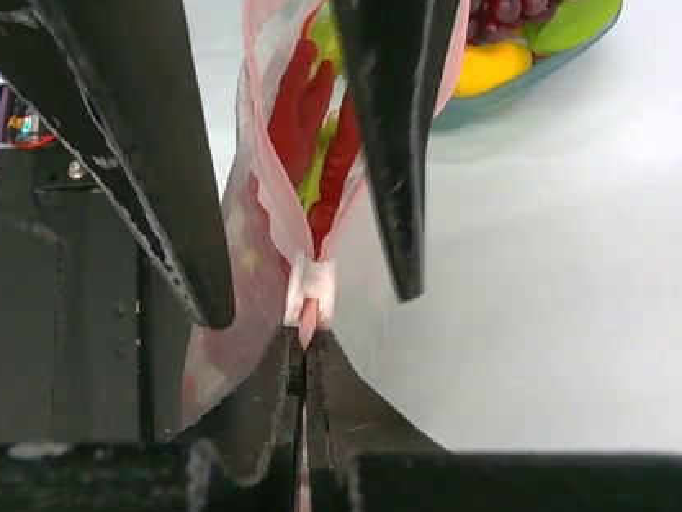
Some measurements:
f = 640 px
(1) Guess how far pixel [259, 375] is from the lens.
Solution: Close to 11.1cm.
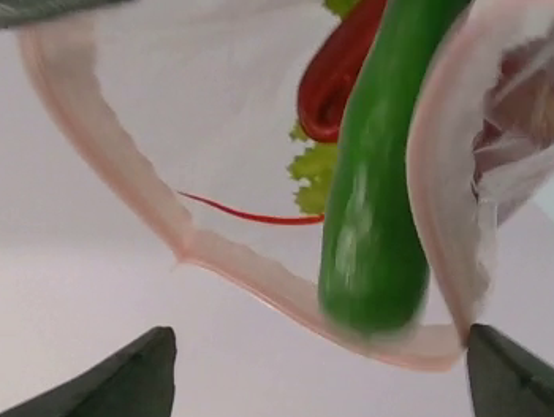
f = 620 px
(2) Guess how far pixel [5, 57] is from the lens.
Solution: Close to 77.2cm.
